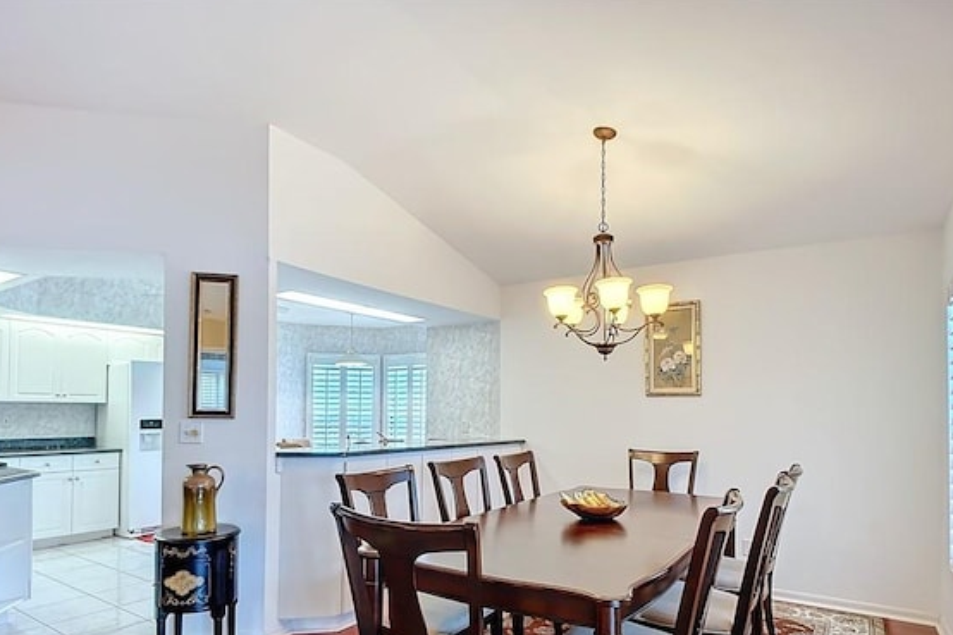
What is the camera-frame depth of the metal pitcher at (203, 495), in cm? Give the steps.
Edges: (205, 463), (195, 536)
True span across the view ~ 36.5 cm
Span in pixels = sqrt((205 - 195)**2 + (536 - 463)**2) = 74 px
Focal length ~ 600 px
Distance = focal length * true span / span in pixels = 600 * 36.5 / 74 = 295.9 cm
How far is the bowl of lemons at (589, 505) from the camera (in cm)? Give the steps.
Edges: (561, 504), (626, 504)
True span across the view ~ 29.1 cm
Span in pixels = 626 - 561 = 65 px
Distance = focal length * true span / span in pixels = 600 * 29.1 / 65 = 268.6 cm
